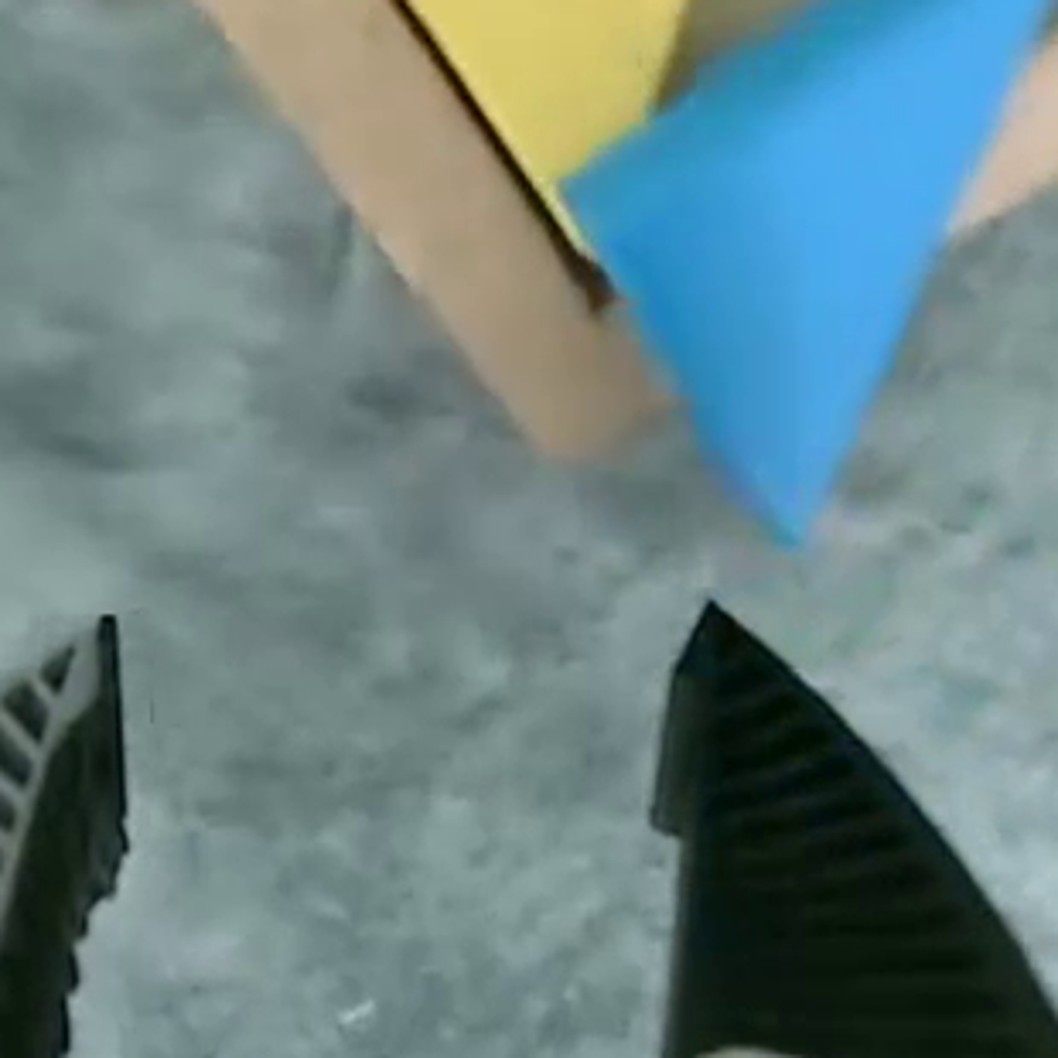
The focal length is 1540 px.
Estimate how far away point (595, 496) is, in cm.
13.1
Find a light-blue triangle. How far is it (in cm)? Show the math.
Position in the image: (810, 206)
Edges: (685, 93), (951, 218)
Size in the image = sqrt((951 - 685)^2 + (218 - 93)^2) = 294 px
True size: about 1.9 cm
Distance from the camera = focal length * true size / size in the image = 1540 * 1.9 / 294 = 10.0 cm
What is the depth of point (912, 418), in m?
0.129
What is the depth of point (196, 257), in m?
0.115
